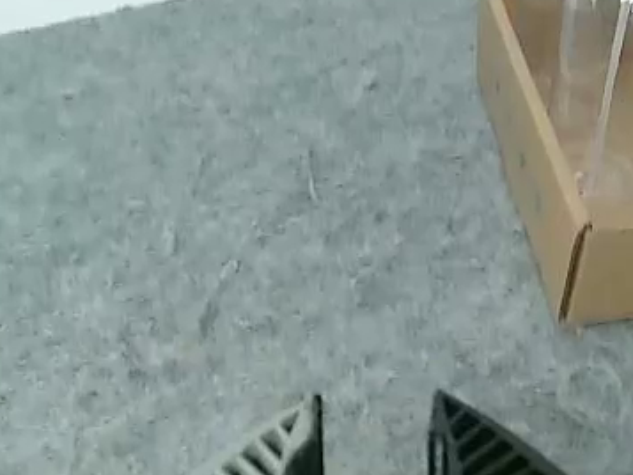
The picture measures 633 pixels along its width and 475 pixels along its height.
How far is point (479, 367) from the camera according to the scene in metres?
0.272

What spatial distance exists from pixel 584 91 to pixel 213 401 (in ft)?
0.589

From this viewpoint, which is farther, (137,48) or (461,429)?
(137,48)

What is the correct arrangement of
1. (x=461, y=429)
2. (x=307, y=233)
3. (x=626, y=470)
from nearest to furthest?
(x=461, y=429) → (x=626, y=470) → (x=307, y=233)

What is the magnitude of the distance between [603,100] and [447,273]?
8.9 cm

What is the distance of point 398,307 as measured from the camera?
29.6 centimetres

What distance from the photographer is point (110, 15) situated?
1.505ft

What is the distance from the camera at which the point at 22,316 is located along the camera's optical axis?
32.4 centimetres

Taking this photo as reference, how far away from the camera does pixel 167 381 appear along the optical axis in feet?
0.956

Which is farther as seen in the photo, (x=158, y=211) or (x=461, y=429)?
(x=158, y=211)

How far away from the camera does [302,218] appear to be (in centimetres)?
33.6

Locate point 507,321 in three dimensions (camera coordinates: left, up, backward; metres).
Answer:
(-0.069, -0.030, -0.284)

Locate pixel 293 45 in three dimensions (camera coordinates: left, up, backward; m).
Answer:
(0.011, 0.098, -0.422)

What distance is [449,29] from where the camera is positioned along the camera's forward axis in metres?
0.418

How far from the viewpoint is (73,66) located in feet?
1.408

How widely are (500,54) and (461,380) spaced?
5.44 inches

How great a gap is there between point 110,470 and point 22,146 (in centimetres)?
18.3

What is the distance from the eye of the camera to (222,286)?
319mm

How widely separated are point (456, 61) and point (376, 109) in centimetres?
5.3

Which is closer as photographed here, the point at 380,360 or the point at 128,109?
the point at 380,360

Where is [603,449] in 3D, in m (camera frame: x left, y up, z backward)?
(-0.091, -0.067, -0.243)

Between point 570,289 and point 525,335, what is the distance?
25 mm

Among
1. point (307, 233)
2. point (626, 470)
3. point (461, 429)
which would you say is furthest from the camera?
point (307, 233)
